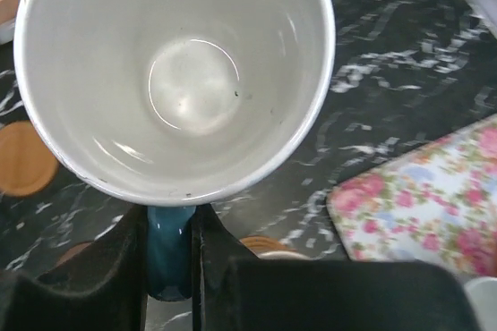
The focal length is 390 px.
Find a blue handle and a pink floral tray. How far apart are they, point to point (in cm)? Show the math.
Blue handle: at (168, 233), depth ≈ 12.3 cm
Pink floral tray: at (480, 186), depth ≈ 43.2 cm
Offset across the image ≈ 33.2 cm
Depth offset = 43.2 − 12.3 = 30.9 cm
Straight-line distance = √(offset across the image² + depth offset²) = √(33.2² + 30.9²) = 45.4 cm
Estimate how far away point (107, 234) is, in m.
0.103
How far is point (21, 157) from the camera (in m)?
0.463
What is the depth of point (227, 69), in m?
0.141
